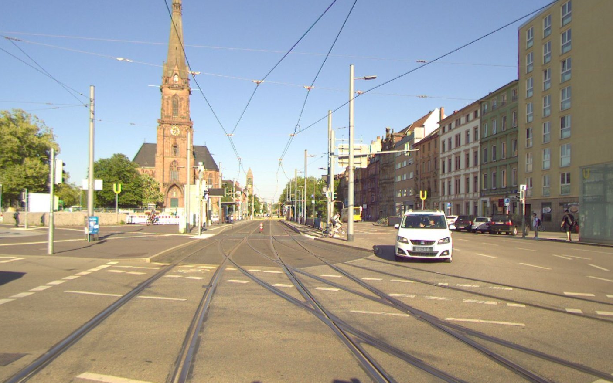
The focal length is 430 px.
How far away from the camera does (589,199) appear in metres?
23.8

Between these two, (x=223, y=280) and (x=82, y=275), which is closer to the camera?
(x=223, y=280)

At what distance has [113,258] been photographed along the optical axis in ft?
43.7

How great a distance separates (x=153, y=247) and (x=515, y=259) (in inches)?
514

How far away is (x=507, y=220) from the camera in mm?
34727

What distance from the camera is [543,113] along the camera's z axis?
151ft

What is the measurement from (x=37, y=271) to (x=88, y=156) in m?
12.9

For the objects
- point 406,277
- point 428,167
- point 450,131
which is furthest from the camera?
point 428,167

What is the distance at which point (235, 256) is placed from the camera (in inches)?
572

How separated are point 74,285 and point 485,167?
188 ft

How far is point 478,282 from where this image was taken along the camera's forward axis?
366 inches

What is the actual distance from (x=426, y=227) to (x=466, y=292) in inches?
245

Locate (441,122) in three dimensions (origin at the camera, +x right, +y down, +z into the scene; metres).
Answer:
(22.61, -11.10, 72.78)

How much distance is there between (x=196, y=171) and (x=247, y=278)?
66.8 ft

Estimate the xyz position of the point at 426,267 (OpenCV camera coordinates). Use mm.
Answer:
(3357, 2065, 12072)

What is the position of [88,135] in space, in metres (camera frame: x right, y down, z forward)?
(-11.23, -2.78, 22.00)

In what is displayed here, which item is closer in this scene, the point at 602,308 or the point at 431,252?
the point at 602,308

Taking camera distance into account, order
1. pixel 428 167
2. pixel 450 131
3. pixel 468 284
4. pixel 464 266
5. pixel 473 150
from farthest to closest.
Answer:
1. pixel 428 167
2. pixel 450 131
3. pixel 473 150
4. pixel 464 266
5. pixel 468 284

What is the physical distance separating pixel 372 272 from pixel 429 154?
2782 inches

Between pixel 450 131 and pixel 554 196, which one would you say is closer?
pixel 554 196

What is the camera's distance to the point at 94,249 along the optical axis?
1666 centimetres

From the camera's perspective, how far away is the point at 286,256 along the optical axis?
14.8 metres

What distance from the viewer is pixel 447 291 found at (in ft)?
27.3
